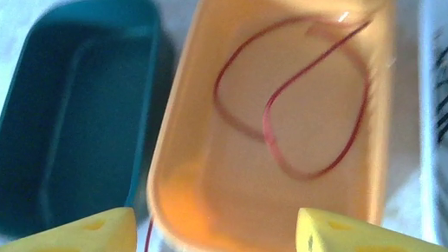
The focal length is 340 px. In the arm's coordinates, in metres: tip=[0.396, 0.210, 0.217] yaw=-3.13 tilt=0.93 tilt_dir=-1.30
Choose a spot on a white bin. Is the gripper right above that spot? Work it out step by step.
White bin: at (431, 57)
Spot straight below the gripper: (298, 242)
Gap right in the image ≈ 0.108 m
Gap up in the image ≈ 0.114 m
Image right, in the arm's axes = (cos(yaw), sin(yaw)) = (cos(-3.13), sin(-3.13)) = (-1.000, -0.012)
Image up, in the arm's axes = (-sin(yaw), cos(yaw)) = (0.012, -1.000)
Move = gap right * image right + gap up * image up = 0.108 * (-1.000, -0.012) + 0.114 * (0.012, -1.000) = (-0.107, -0.115) m
New position = tip + move = (0.396, 0.210) + (-0.107, -0.115) = (0.289, 0.095) m
Distance to move = sqrt((-0.107)^2 + (-0.115)^2) = 0.157 m
Lined up (within 0.02 m)? 0.157 >= 0.02, so no
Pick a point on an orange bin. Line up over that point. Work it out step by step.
Orange bin: at (188, 170)
Spot straight below the gripper: (298, 242)
Gap right in the image ≈ -0.086 m
Gap up in the image ≈ 0.060 m
Image right, in the arm's axes = (cos(yaw), sin(yaw)) = (cos(-3.13), sin(-3.13)) = (-1.000, -0.012)
Image up, in the arm's axes = (-sin(yaw), cos(yaw)) = (0.012, -1.000)
Move = gap right * image right + gap up * image up = -0.086 * (-1.000, -0.012) + 0.060 * (0.012, -1.000) = (0.087, -0.059) m
New position = tip + move = (0.396, 0.210) + (0.087, -0.059) = (0.483, 0.151) m
Distance to move = sqrt(0.087^2 + (-0.059)^2) = 0.105 m
Already lined up (within 0.02 m)? 0.105 >= 0.02, so no
